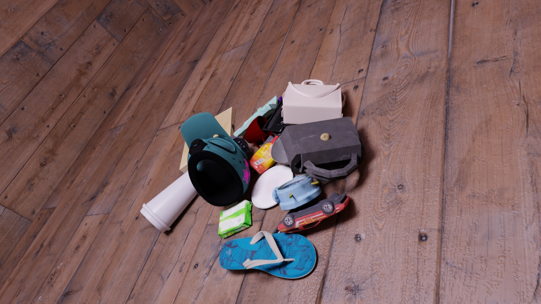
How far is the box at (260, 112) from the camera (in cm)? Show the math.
Opposite edges: (233, 135), (277, 102)
Actual size across the view ≈ 20.6 cm
Apparent size = √((277 − 233)² + (135 − 102)²) = 55 px
Focal length ≈ 390 px
Depth = focal length × actual size ÷ apparent size = 390 × 20.6 ÷ 55 = 146.1 cm
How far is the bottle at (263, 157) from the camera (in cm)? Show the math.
Opposite edges: (278, 136), (250, 165)
Actual size across the view ≈ 13.1 cm
Apparent size = √((278 − 250)² + (165 − 136)²) = 40 px
Depth = focal length × actual size ÷ apparent size = 390 × 13.1 ÷ 40 = 127.7 cm
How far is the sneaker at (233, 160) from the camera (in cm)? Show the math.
Opposite edges: (202, 140), (248, 186)
Actual size across the view ≈ 23.4 cm
Apparent size = √((248 − 202)² + (186 − 140)²) = 65 px
Depth = focal length × actual size ÷ apparent size = 390 × 23.4 ÷ 65 = 140.4 cm
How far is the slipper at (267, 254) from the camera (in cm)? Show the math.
Opposite edges: (220, 250), (316, 257)
Actual size across the view ≈ 24.5 cm
Apparent size = √((316 − 220)² + (257 − 250)²) = 96 px
Depth = focal length × actual size ÷ apparent size = 390 × 24.5 ÷ 96 = 99.5 cm
